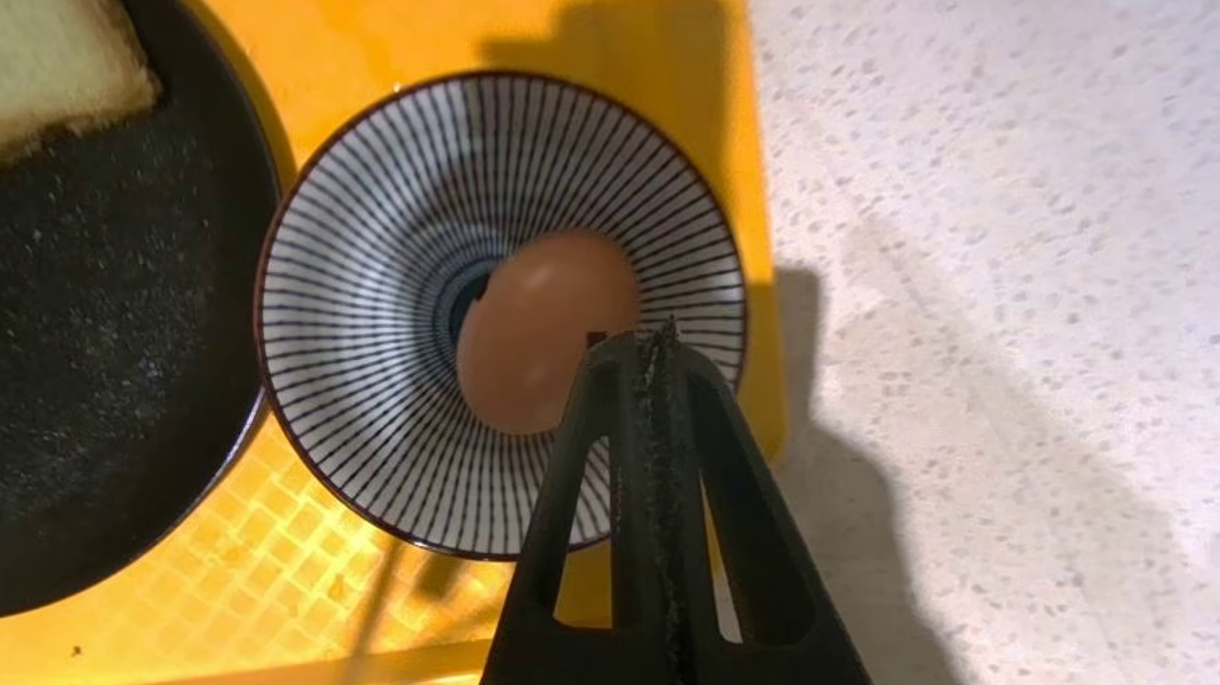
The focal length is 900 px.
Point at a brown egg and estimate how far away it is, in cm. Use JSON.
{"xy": [542, 328], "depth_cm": 22.9}
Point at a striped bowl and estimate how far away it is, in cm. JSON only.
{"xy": [360, 324], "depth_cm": 24.2}
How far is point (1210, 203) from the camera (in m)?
0.287
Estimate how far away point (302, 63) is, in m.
0.260
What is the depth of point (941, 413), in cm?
28.8
